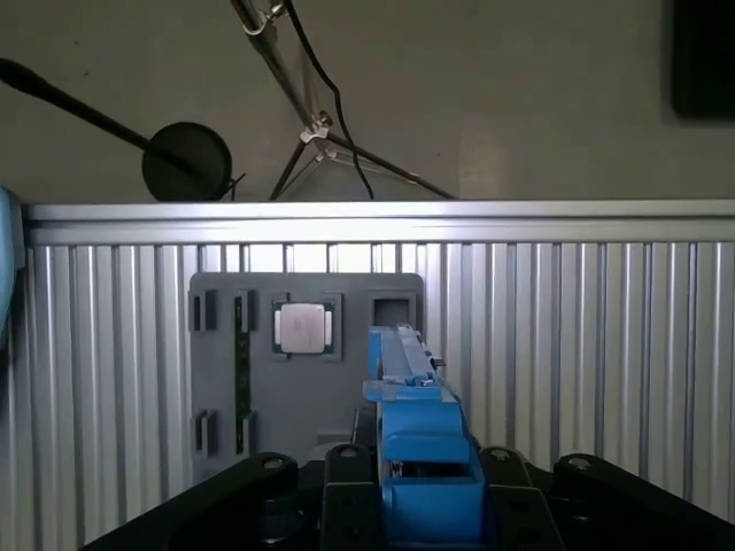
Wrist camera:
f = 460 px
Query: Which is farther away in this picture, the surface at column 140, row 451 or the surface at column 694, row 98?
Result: The surface at column 694, row 98.
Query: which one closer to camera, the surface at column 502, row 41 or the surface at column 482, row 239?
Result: The surface at column 482, row 239.
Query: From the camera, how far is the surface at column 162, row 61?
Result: Approximately 1195 mm.
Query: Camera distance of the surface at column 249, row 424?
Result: Approximately 382 mm.
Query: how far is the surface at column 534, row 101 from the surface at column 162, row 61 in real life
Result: Approximately 989 mm.
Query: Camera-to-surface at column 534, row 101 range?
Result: Approximately 1188 mm.
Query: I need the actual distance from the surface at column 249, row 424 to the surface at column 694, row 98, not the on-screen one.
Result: Approximately 1333 mm.
